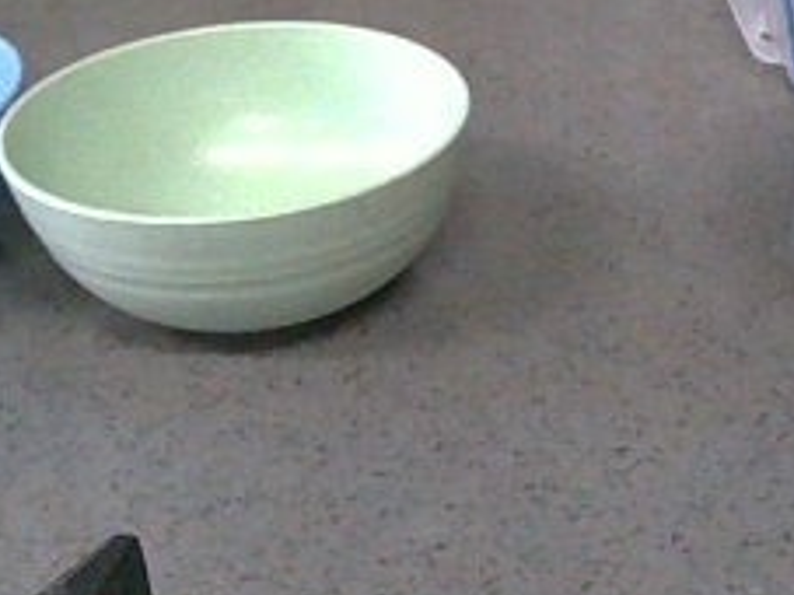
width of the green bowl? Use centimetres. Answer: Best guess: 12.6 centimeters.
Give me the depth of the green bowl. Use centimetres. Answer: That's 46.0 centimeters.
